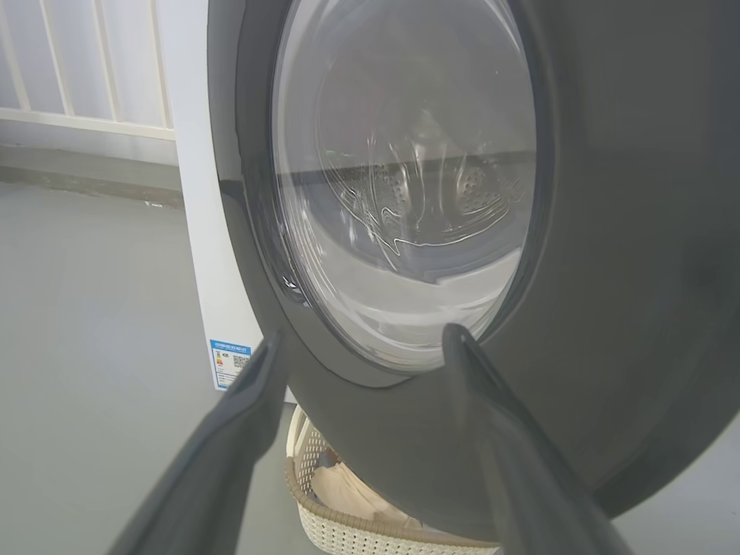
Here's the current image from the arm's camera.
Let me know whether pixel (163, 266) is farther from the camera than 60 cm. (yes/no)

Yes

Depth comparison between pixel (38, 116) and pixel (664, 528): which is farther?

pixel (38, 116)

What is the depth value of pixel (99, 231) (centimetres)? Just the number.

119.8

From pixel (70, 501), how far is pixel (664, 528) (centimetres)? Just the number.

88.2

Measure how much further back pixel (106, 152) is relative to pixel (299, 469). Use centimetres. Just the number.

114.6

I want to know how far pixel (70, 501) is from the camera. Use centimetres. Just the number.

50.2

